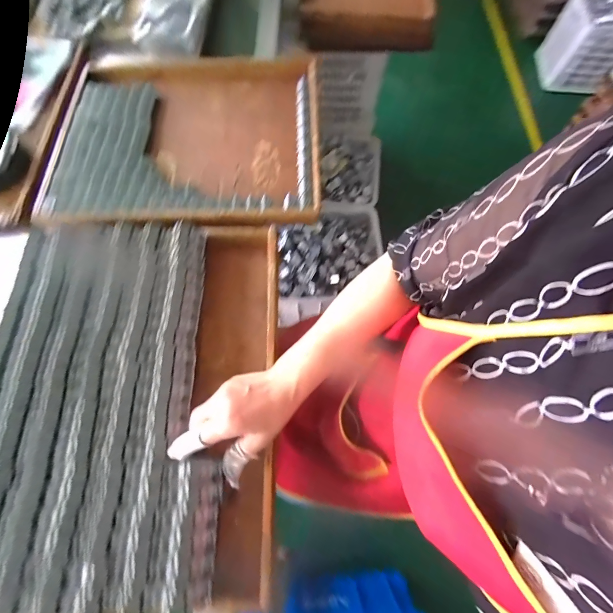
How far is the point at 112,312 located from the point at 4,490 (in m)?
0.24

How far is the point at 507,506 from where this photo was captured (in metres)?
0.18

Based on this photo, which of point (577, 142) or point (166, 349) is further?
point (166, 349)

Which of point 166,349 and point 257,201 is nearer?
point 166,349

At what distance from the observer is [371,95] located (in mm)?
1795

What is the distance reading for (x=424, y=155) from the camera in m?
1.99

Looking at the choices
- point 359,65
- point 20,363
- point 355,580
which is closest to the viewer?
point 20,363

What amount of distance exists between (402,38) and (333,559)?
1664 millimetres

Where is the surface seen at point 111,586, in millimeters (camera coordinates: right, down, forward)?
(-213, 305, 314)

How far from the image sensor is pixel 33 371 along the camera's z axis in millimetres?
397

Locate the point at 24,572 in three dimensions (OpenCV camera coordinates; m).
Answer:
(-0.310, 0.293, 0.317)

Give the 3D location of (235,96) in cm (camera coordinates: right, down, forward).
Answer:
(-14.8, -43.9, 60.3)

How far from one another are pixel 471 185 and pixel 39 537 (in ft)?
8.25

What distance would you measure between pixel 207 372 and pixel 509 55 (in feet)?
8.11

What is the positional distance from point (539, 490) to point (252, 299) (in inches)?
16.12

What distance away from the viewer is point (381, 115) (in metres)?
1.88

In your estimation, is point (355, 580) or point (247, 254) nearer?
point (247, 254)

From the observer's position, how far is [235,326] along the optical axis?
47.5cm

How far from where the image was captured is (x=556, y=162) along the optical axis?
0.541 feet

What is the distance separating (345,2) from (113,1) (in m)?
0.80

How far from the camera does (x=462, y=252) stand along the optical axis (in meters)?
0.24

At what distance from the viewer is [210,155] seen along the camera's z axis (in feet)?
1.85

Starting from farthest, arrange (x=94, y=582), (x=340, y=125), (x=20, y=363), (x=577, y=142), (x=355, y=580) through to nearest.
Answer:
(x=340, y=125), (x=355, y=580), (x=20, y=363), (x=94, y=582), (x=577, y=142)
